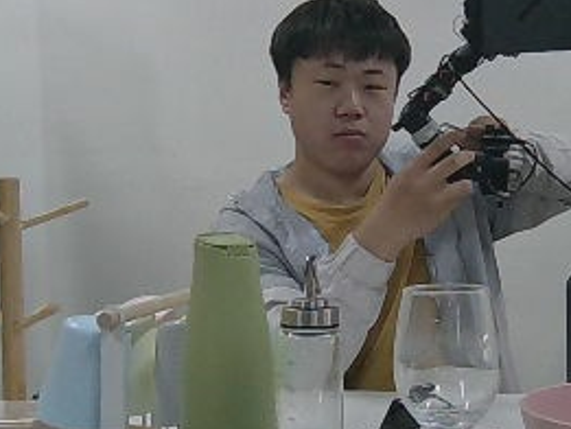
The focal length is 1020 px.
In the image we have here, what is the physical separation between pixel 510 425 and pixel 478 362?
0.415 meters

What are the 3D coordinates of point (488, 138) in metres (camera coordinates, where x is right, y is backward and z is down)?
(0.253, -1.253, -0.094)

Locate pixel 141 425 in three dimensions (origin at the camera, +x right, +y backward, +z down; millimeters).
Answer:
(-114, -820, 169)

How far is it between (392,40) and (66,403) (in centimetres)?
73.9

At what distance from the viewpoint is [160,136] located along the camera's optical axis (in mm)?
2692

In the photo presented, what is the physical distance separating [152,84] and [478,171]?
1.583m

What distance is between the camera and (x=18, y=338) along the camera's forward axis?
112.6 cm

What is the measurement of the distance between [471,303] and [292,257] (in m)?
0.748

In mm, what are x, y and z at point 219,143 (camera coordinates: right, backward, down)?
(-168, -2652, -183)

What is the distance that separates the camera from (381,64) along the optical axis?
1.368 metres

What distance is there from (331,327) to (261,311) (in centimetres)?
15.7

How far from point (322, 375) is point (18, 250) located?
0.416 m

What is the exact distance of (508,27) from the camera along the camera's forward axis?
120.2 cm

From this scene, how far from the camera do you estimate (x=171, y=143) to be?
2.684 metres

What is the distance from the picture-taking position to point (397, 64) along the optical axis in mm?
1395

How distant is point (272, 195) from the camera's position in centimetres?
147.6

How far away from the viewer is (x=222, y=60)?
8.687 feet

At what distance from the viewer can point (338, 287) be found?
1251mm
